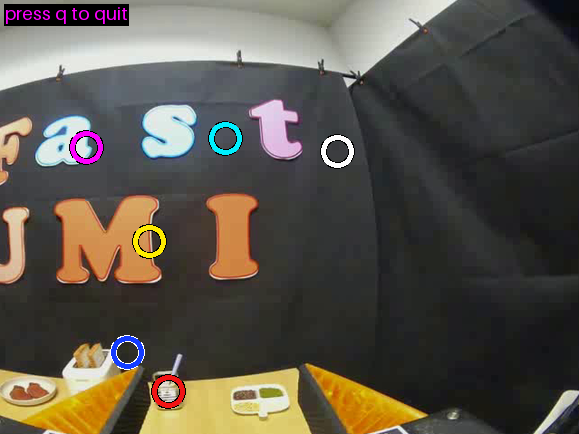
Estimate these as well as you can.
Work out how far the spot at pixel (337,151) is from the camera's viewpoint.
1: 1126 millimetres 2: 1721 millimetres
1
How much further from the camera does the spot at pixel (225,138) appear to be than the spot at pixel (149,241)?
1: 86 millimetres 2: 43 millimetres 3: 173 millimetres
3
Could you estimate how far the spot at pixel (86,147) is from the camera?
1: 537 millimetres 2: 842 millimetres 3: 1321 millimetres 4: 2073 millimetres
2
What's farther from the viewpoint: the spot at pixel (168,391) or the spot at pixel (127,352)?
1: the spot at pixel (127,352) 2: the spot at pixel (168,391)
1
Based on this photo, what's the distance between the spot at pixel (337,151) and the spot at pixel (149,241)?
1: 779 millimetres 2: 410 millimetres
1
